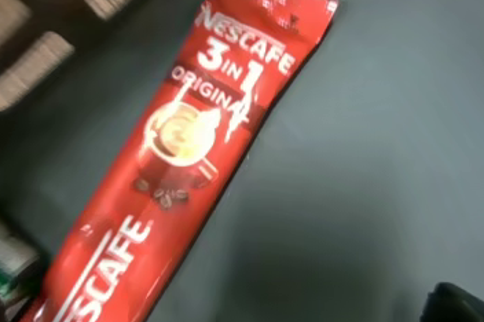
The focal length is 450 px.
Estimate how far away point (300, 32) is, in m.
0.130
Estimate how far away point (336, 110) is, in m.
0.134
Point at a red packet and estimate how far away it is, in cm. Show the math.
Location: (263, 19)
Edge pixels: (112, 166), (204, 222)
Apparent size = √((204 - 112)² + (222 - 166)²) = 108 px
Physical size ≈ 3.2 cm
Depth = focal length × physical size / apparent size = 450 × 3.2 / 108 = 13.3 cm
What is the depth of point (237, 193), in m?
0.135
